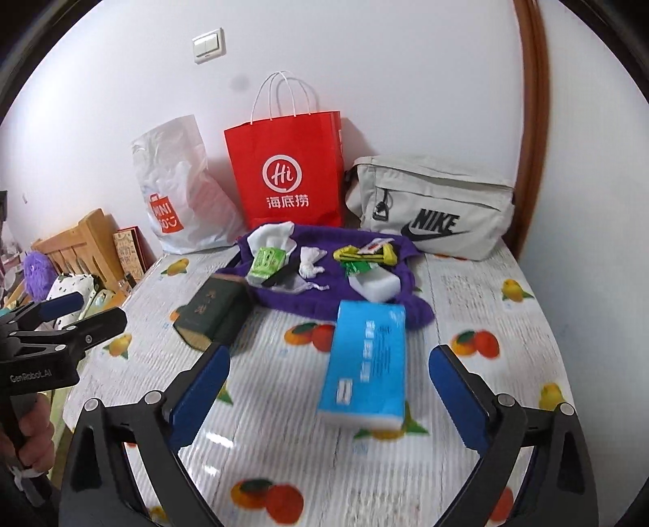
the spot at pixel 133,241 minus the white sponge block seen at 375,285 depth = 14.3 inches.
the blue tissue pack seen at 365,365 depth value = 10.0 inches.
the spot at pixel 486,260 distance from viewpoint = 18.3 inches.
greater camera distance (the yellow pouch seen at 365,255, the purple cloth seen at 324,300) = The yellow pouch.
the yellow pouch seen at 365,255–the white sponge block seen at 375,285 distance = 3.0 inches.
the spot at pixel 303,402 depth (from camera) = 11.1 inches.
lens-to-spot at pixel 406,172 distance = 16.9 inches.
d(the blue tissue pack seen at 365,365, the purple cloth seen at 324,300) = 5.3 inches.
